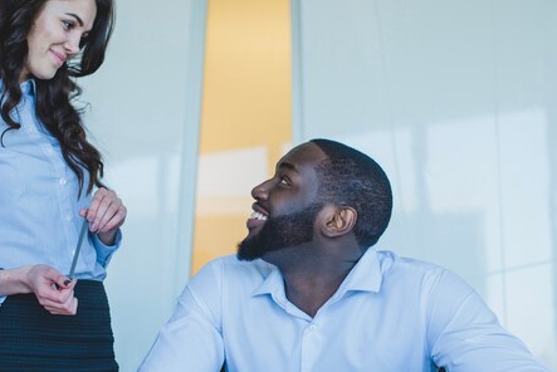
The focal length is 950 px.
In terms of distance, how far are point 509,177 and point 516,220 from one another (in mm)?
180

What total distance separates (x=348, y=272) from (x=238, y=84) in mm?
1979

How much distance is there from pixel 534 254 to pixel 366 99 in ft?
3.11

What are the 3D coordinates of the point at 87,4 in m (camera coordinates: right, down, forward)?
(-0.47, -0.45, 2.32)

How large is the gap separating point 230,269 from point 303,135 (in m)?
1.84

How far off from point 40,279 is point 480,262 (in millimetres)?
2443

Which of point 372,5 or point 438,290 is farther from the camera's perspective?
point 372,5

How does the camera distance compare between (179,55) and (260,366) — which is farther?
(179,55)

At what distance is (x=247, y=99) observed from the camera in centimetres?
408

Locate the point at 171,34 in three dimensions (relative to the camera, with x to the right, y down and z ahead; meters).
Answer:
(-0.46, -0.65, 4.07)

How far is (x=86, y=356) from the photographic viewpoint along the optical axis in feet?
7.13

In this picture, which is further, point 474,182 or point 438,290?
point 474,182

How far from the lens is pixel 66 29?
2279mm

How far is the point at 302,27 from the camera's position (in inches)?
161

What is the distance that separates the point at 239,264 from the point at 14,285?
546mm

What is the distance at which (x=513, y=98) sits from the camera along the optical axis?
4023 mm

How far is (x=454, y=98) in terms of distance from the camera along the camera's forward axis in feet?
13.2

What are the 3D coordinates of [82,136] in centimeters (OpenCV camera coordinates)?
(-49, -12, 235)

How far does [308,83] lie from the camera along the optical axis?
4066 mm

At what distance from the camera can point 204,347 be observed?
2.07 meters

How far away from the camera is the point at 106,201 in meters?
2.20
